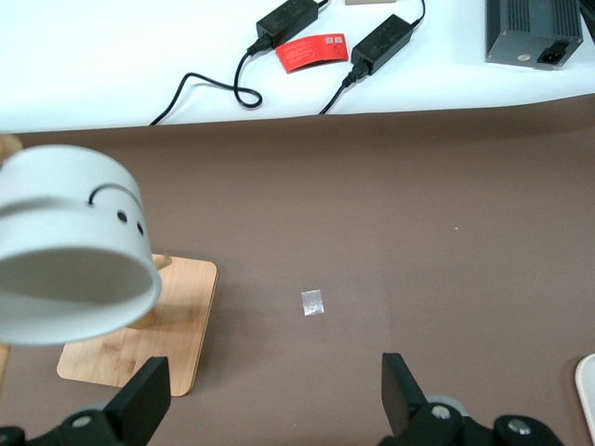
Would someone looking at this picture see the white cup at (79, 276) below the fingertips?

no

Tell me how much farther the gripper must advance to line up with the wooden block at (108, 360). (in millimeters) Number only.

247

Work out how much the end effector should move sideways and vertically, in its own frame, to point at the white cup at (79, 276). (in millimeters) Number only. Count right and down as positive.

[-140, -22]

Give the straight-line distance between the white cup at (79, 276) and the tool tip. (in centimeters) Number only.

16.2

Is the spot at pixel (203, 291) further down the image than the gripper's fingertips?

no

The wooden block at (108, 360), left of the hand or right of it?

left

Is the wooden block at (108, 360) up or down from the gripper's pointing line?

down

